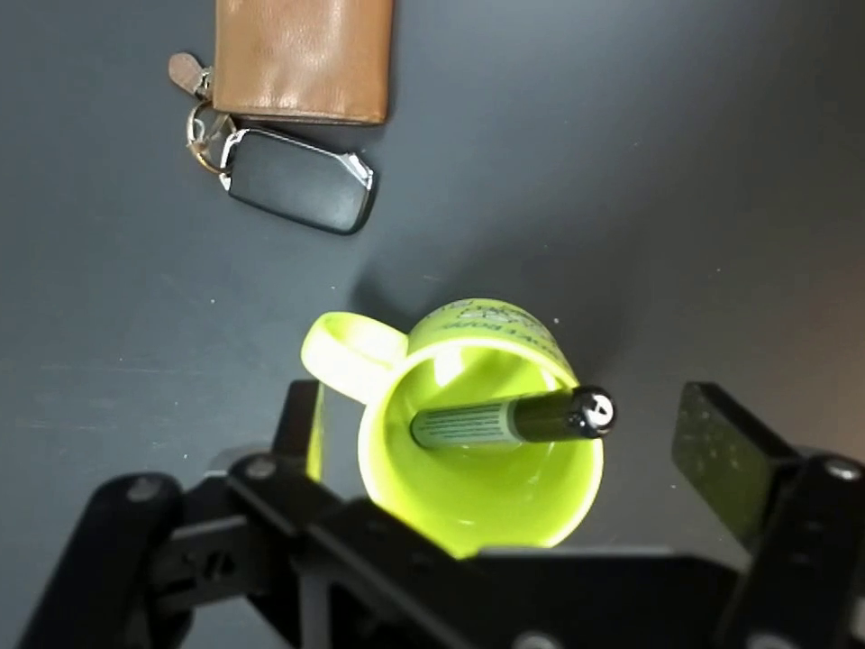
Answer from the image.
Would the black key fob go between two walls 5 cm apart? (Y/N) Y
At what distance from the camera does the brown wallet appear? approximately 28.5 cm
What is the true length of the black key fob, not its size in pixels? approximately 7.4 cm
